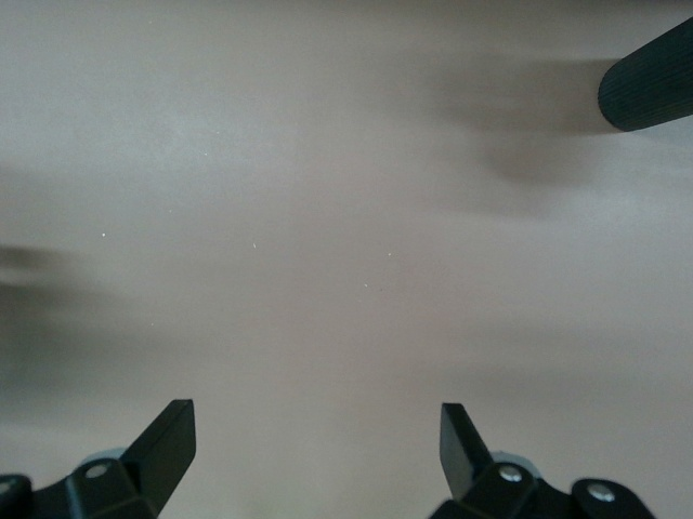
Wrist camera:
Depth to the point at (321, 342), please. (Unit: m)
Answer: It's 0.613 m away.
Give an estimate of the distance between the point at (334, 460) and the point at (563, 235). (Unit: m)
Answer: That's roughly 0.472 m.
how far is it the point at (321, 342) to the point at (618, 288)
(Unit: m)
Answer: approx 0.432 m
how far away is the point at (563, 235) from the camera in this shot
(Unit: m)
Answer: Somewhere near 0.582 m.
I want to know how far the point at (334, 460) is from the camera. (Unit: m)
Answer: Maybe 0.637 m.
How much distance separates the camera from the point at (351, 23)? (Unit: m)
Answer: I'd say 0.553 m.
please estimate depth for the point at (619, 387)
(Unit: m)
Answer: 0.608 m, roughly.
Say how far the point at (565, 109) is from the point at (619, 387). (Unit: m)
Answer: The distance is about 0.407 m.
